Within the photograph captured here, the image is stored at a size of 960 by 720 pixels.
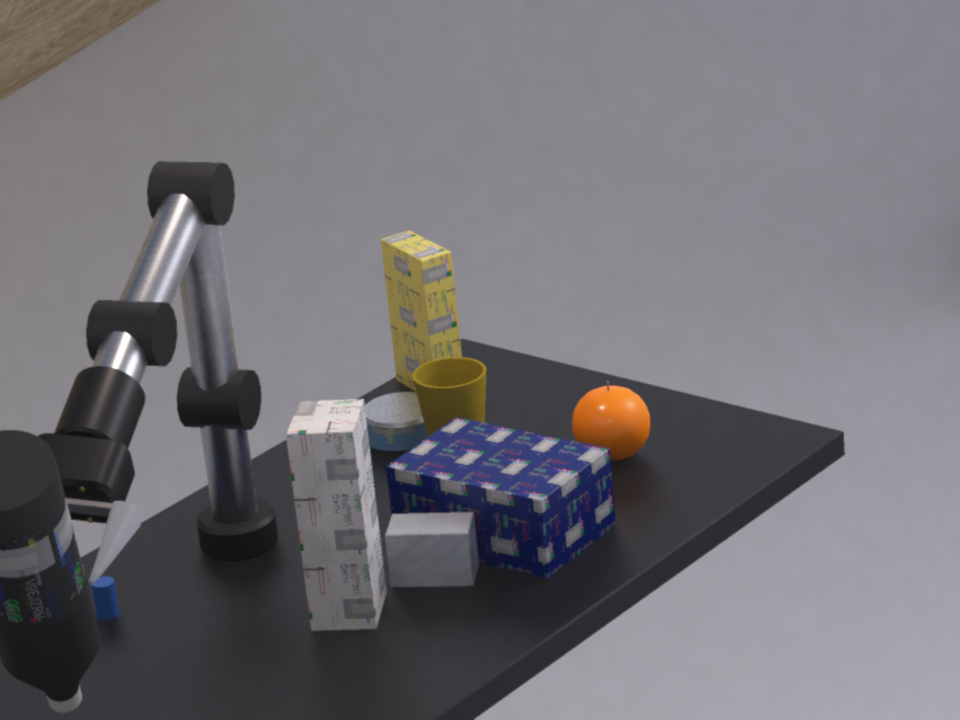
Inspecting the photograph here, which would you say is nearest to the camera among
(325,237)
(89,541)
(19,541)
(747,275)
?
(19,541)

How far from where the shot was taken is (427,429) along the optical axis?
3.136 meters

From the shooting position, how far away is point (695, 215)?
623.9 cm

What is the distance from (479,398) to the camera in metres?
3.115

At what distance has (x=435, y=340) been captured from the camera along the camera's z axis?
325.8cm

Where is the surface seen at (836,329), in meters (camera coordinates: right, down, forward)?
(0.664, -0.057, 5.649)

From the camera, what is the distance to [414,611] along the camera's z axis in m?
2.864

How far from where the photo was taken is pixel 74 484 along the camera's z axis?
2630 millimetres

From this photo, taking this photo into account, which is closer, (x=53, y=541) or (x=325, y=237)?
(x=53, y=541)

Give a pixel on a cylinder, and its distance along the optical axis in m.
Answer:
(105, 598), 2.896 m

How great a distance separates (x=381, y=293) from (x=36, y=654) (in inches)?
136.10

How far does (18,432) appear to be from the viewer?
8.197 feet

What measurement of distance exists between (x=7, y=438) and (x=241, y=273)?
369.0cm

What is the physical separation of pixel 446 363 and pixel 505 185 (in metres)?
3.363

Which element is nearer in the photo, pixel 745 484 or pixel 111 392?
pixel 111 392

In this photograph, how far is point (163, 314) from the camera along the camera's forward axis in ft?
9.093

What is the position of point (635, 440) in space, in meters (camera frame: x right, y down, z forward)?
(0.158, 0.082, 3.088)

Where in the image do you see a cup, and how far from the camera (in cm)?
(450, 391), 309.3 cm

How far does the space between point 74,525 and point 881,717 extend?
1527 millimetres
